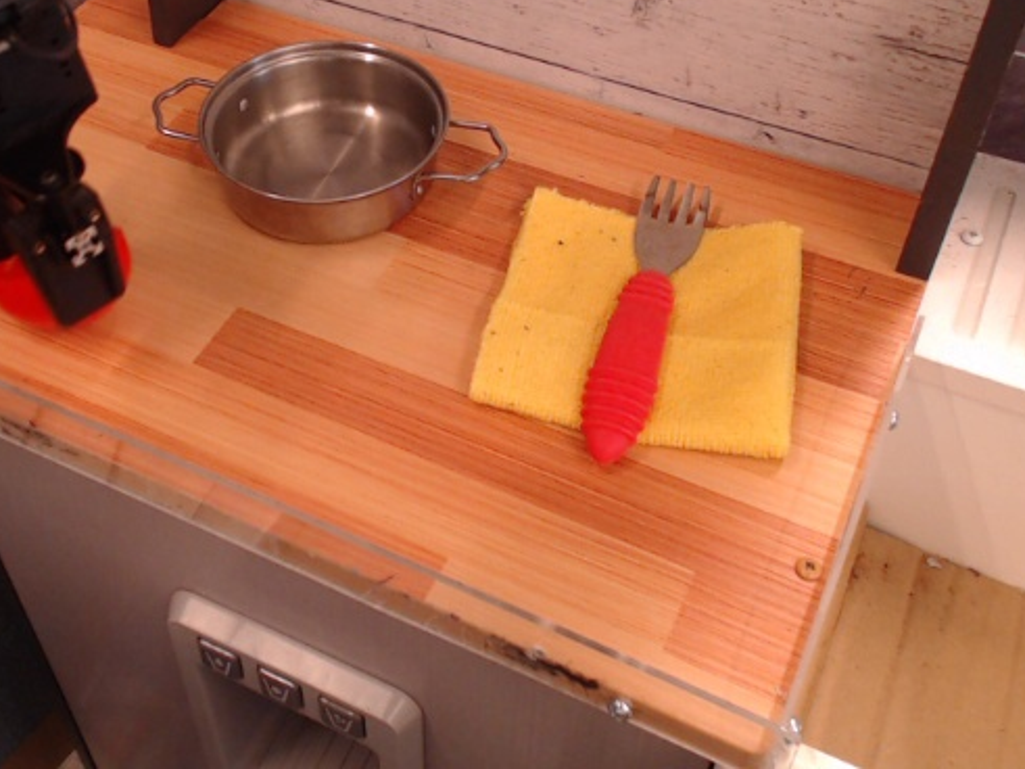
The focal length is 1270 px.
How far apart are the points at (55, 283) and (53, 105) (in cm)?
5.7
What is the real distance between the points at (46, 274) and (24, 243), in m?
0.01
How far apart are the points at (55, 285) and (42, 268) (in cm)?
0.8
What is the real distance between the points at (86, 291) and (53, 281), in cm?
2.2
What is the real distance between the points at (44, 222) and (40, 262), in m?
0.01
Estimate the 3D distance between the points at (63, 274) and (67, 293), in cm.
0.8
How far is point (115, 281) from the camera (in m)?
0.43
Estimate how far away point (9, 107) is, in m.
0.40
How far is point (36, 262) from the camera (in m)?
0.40
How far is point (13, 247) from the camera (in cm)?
46.9
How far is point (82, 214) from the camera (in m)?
0.40
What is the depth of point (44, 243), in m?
0.40
